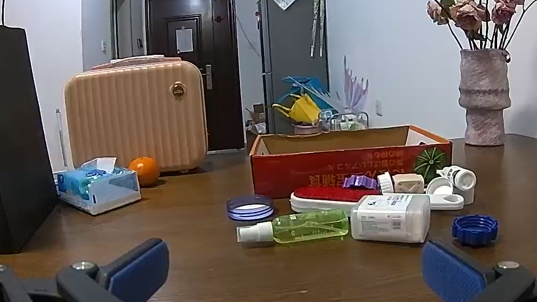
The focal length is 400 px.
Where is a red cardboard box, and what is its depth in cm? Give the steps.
Position in the image: (285, 164)
Edges: (251, 167), (451, 155)
Size in pixels = √((451 - 251)² + (167 - 155)²) = 200 px
Physical size ≈ 32.9 cm
Depth = focal length × physical size / size in pixels = 400 × 32.9 / 200 = 65.8 cm
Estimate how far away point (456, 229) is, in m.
0.41
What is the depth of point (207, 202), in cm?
62.4
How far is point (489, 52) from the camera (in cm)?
86.4
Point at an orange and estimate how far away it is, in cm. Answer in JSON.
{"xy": [146, 169], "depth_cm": 73.0}
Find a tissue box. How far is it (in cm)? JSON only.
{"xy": [96, 190], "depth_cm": 57.1}
